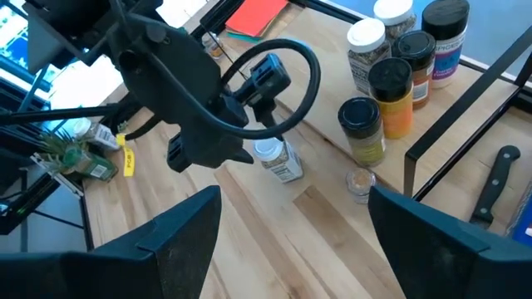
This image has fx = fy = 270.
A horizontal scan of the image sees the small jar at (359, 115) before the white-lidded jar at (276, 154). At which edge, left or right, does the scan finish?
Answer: left
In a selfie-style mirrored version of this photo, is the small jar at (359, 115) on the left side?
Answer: yes
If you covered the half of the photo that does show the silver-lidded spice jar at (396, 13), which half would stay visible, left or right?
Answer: left
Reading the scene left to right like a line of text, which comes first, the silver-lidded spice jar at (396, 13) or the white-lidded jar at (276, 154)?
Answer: the white-lidded jar
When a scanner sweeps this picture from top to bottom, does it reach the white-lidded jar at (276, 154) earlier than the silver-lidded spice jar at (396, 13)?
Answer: no
